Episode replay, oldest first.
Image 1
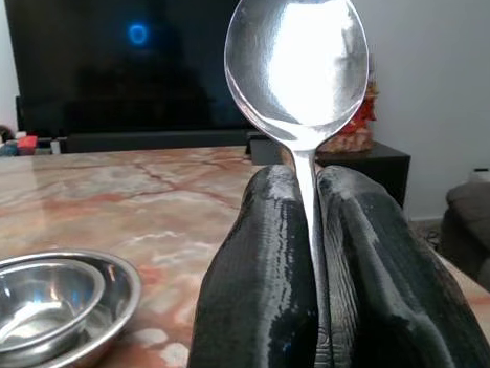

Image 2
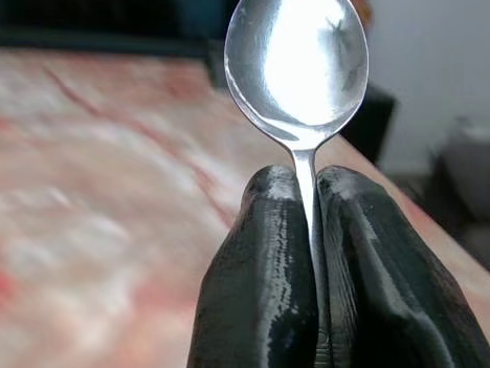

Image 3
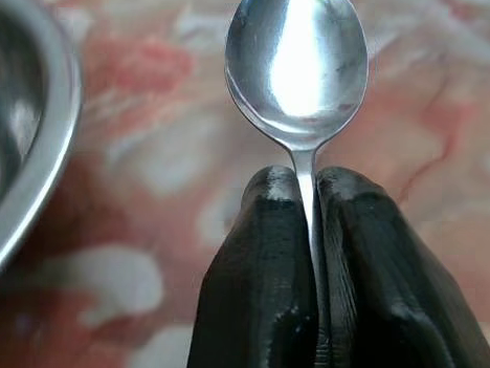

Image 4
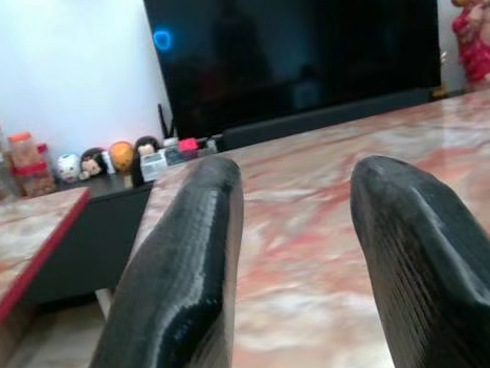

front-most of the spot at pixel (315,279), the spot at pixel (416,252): spot at pixel (416,252)
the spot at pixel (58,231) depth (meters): 0.70
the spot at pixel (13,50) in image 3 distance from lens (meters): 0.12
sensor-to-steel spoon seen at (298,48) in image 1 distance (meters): 0.12
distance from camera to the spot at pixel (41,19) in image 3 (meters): 0.12
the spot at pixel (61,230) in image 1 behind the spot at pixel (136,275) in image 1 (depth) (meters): 0.21
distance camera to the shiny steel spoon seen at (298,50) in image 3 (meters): 0.12
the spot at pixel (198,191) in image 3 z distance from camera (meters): 0.14
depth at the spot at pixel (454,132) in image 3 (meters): 0.17
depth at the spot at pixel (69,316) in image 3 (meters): 0.11
